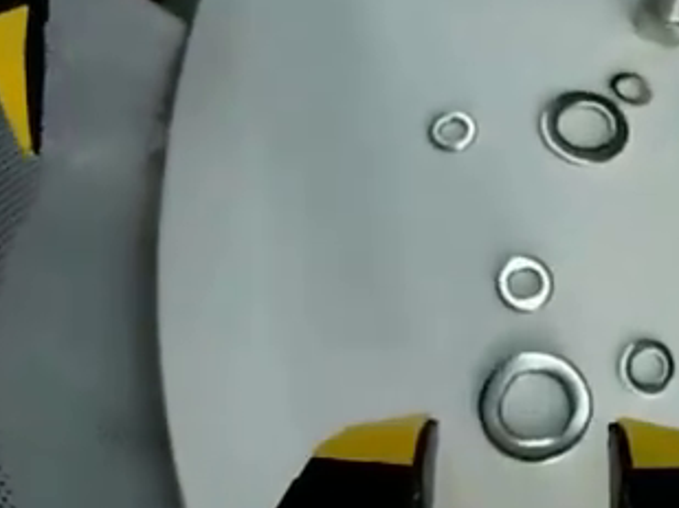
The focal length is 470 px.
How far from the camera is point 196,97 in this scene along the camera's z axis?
236 mm

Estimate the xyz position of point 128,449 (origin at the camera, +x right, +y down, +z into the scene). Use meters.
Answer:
(-0.104, 0.087, 0.188)

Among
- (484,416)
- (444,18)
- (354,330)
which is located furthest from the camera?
(444,18)

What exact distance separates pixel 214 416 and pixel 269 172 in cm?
10.0

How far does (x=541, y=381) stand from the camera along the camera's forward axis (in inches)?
5.08

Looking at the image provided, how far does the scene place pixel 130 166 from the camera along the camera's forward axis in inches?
9.41

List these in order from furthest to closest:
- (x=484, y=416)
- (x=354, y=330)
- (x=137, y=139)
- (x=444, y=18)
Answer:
(x=137, y=139) → (x=444, y=18) → (x=354, y=330) → (x=484, y=416)

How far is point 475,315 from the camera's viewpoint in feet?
0.472

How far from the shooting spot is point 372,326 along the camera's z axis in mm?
155

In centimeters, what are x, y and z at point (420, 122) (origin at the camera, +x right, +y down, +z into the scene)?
(3.1, -5.2, 17.9)

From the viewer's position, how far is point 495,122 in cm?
16.7

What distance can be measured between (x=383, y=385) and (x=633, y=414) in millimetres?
79

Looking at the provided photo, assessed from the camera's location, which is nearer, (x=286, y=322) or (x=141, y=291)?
(x=286, y=322)

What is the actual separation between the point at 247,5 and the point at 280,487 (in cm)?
25.4

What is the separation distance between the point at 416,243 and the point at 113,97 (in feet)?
0.668

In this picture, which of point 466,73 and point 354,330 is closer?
point 354,330

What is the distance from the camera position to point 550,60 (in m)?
0.170

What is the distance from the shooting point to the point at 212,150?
214 mm

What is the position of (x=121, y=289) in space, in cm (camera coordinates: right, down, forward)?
(-10.9, 1.8, 21.3)

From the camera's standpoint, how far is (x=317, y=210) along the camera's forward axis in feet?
0.590

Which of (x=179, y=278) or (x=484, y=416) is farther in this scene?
(x=179, y=278)

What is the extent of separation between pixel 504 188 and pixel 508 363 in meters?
0.062

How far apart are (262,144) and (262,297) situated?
7.0cm
